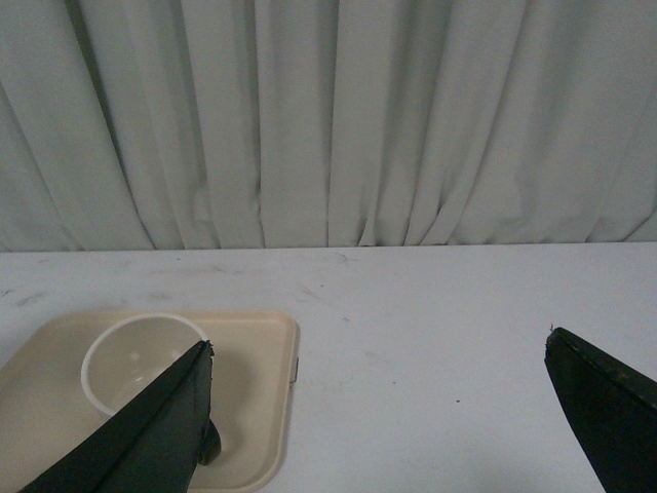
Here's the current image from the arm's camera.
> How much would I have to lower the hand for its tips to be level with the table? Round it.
26 cm
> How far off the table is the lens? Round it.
33 cm
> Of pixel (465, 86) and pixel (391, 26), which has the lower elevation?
pixel (465, 86)
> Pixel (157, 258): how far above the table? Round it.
0 cm
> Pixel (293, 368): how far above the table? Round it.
0 cm
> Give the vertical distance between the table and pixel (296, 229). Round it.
4 cm
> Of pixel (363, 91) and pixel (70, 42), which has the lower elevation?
pixel (363, 91)
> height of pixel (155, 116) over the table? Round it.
22 cm
